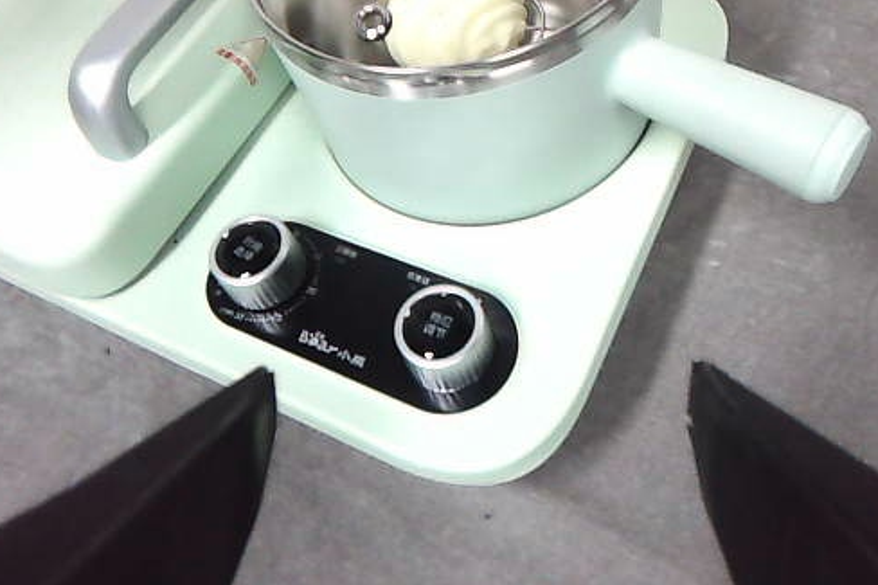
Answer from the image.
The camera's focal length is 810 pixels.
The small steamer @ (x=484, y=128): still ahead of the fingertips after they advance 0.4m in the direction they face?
No
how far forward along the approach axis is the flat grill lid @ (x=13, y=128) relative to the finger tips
In the gripper's forward direction, the gap from the tips to the flat grill lid @ (x=13, y=128) measures 0.238m.
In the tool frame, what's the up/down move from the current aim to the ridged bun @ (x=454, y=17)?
For the arm to point straight at the ridged bun @ (x=454, y=17), its up/down shift in the gripper's own frame is 0.024m up.
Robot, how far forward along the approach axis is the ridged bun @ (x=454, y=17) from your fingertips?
Along the tool axis, the ridged bun @ (x=454, y=17) sits beyond the tool tip by 0.210m.
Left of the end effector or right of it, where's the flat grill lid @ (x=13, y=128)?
To line up with the flat grill lid @ (x=13, y=128), the gripper must shift left.
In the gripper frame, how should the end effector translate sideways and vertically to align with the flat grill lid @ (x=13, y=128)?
In gripper coordinates, pointing the fingers straight at the flat grill lid @ (x=13, y=128) calls for a shift of 0.203m left and 0.028m down.
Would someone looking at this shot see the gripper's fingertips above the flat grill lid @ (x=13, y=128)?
No.
